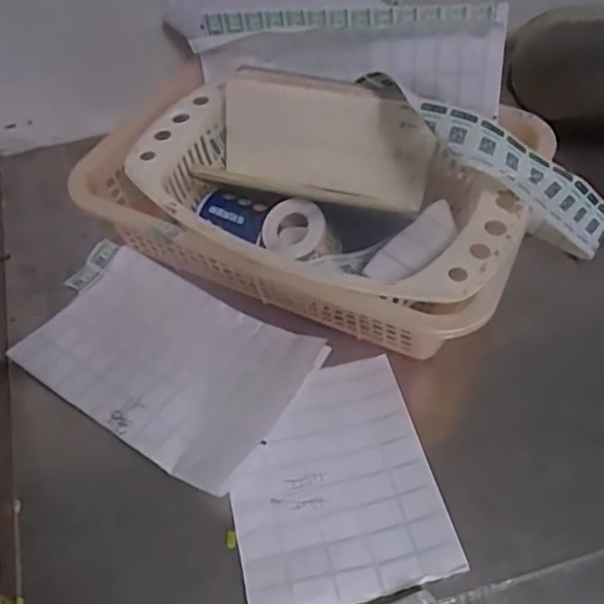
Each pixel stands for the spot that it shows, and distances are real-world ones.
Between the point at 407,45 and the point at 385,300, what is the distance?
0.740ft

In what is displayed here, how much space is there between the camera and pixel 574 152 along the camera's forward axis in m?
0.574

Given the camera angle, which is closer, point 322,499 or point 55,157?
point 322,499

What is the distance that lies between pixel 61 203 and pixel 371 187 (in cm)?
29.0

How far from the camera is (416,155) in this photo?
51.7 centimetres

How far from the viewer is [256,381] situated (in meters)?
0.464

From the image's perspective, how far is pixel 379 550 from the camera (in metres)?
0.401

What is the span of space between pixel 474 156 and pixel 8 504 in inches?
15.86

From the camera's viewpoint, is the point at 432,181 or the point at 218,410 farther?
the point at 432,181

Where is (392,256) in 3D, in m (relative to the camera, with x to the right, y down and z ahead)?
(0.070, -0.035, 0.474)

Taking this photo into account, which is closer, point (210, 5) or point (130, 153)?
point (130, 153)

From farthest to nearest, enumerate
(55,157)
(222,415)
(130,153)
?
1. (55,157)
2. (130,153)
3. (222,415)

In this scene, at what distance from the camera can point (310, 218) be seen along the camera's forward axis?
47.8cm

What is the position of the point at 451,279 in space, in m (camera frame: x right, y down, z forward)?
(0.103, -0.016, 0.427)

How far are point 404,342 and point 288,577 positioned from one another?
0.603 ft

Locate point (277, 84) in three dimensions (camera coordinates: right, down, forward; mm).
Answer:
(-20, -179, 510)

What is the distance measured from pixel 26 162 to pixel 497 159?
46.9 cm

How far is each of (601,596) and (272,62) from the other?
48.3 centimetres

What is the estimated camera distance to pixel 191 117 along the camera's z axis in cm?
52.4

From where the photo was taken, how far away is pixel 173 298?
528 mm

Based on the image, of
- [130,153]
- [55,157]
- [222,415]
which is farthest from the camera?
[55,157]

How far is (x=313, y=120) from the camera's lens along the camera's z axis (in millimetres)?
505

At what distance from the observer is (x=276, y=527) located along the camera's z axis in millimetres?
412
